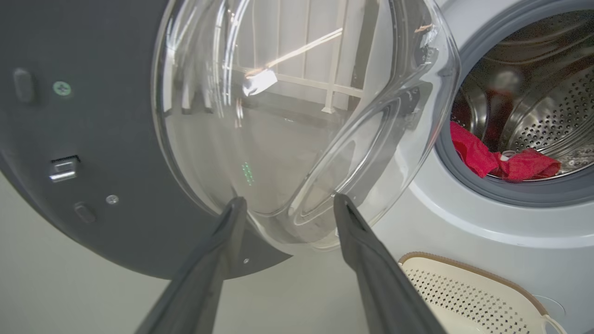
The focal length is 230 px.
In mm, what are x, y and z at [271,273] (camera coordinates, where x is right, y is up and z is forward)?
(-57, -258, 523)

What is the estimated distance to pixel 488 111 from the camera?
22.87 inches

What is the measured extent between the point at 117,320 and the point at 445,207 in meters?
0.668

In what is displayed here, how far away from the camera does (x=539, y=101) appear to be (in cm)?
52.4

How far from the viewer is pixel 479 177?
0.397m

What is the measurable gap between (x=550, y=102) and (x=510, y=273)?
42.4cm

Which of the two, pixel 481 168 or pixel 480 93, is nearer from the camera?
pixel 481 168

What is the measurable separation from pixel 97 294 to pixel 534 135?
1.083 metres

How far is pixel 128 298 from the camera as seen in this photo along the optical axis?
45.1cm

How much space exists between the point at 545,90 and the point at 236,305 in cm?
85.2

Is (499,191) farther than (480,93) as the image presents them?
No

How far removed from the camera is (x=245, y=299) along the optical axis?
1.540ft

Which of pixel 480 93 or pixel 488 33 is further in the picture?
pixel 480 93

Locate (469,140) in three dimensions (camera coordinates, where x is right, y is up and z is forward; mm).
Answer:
(347, 43, 448)

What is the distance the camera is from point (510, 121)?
56.9 cm

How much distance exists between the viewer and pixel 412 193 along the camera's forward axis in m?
0.441

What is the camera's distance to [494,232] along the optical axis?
0.411m

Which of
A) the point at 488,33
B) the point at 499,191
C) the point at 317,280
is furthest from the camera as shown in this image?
the point at 317,280

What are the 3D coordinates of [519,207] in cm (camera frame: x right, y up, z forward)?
(38.6, -7.8, 37.9)

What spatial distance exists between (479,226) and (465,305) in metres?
0.185

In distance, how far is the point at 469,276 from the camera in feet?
1.456

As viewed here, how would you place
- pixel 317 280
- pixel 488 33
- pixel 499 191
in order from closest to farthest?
pixel 488 33 → pixel 499 191 → pixel 317 280

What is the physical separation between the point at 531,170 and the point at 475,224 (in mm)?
136
